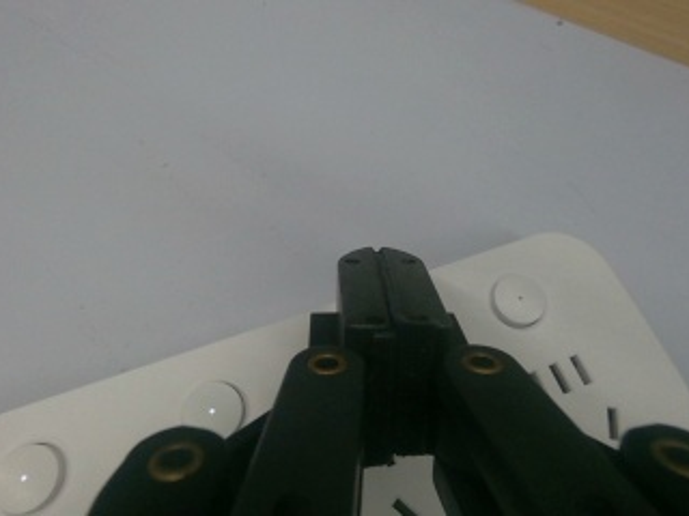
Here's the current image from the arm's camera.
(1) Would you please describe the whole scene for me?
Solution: A black gripper with closed fingers is positioned above a white power strip with round buttons and socket slots. The strip lies on a plain, pale grey-blue surface. A bit of a wood-coloured surface shows in the top right corner.
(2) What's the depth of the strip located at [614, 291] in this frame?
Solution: 0.131 m
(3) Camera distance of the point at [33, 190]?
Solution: 0.166 m
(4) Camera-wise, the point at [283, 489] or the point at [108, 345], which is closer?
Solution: the point at [283, 489]
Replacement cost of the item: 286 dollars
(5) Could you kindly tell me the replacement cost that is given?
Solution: The replacement cost given is 286 dollars.
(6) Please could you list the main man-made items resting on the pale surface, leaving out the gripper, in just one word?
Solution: Powerstrip
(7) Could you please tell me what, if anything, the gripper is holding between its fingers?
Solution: Nothing; its fingers are closed.
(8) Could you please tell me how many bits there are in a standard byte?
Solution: Eight bits
